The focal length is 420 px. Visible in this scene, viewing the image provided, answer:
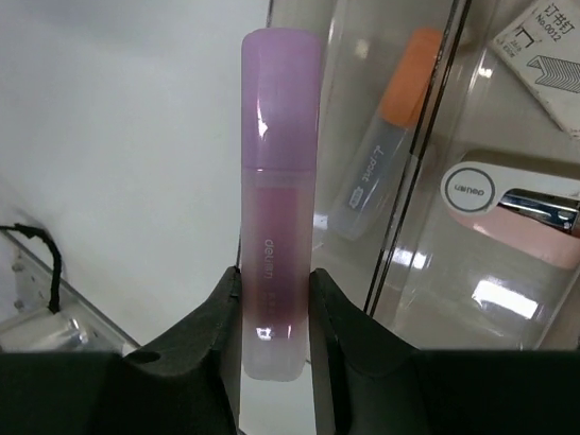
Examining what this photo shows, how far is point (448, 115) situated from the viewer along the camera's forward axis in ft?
0.683

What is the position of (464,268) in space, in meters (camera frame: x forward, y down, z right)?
(0.226, 0.028, 0.094)

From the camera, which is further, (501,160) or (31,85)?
(31,85)

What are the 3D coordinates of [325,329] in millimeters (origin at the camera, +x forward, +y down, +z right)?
(92, 25, 8)

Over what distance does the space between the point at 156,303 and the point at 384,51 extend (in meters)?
0.294

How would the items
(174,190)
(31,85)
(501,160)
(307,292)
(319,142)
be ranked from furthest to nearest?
1. (31,85)
2. (174,190)
3. (319,142)
4. (501,160)
5. (307,292)

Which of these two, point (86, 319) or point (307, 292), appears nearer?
point (307, 292)

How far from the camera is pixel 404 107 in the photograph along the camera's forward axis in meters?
0.204

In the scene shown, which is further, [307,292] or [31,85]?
[31,85]

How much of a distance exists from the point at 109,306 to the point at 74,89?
21.7 cm

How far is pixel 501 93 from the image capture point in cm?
19.3

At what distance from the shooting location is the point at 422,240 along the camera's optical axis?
23.4 centimetres

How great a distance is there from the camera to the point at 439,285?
23.7 centimetres

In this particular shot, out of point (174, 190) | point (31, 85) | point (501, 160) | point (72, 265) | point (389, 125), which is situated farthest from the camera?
point (72, 265)

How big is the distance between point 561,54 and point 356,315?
0.474 feet

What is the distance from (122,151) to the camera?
1.147 feet

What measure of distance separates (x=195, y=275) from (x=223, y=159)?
0.349ft

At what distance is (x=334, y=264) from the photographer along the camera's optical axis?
0.270 m

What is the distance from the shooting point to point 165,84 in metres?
0.303

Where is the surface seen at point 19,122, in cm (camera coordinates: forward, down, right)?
(42.4, -9.8, -28.0)

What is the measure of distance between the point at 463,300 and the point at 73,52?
0.355 meters

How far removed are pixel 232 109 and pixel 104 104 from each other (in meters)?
0.136

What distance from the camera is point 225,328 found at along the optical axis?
0.291 feet
